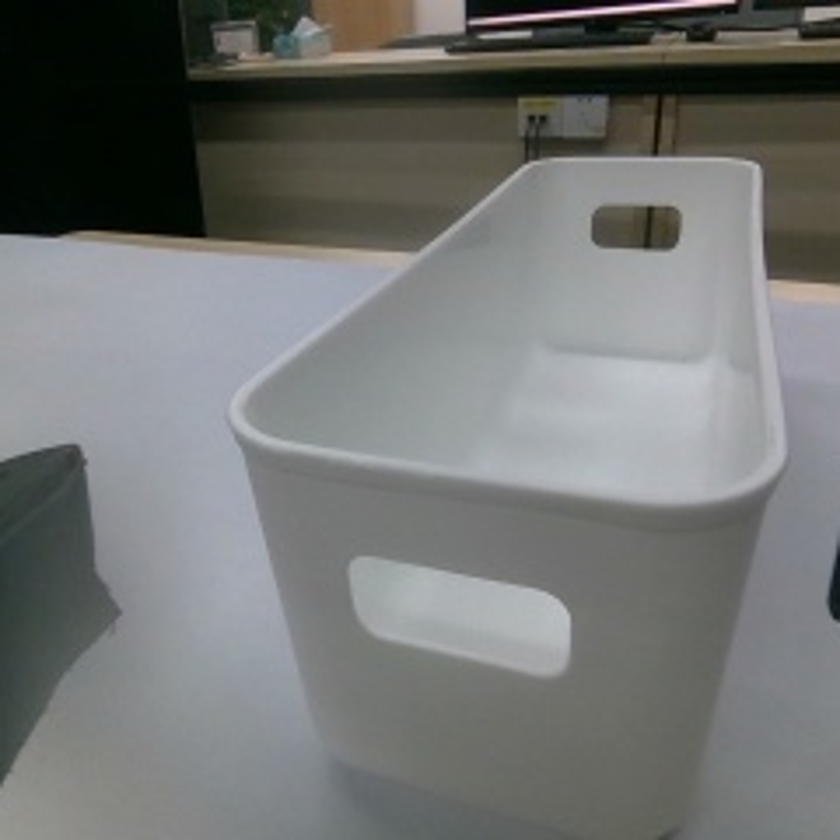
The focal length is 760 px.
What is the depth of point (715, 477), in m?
0.275
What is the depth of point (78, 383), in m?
0.399
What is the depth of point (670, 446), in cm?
30.3
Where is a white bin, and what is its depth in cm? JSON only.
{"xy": [512, 435], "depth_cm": 31.8}
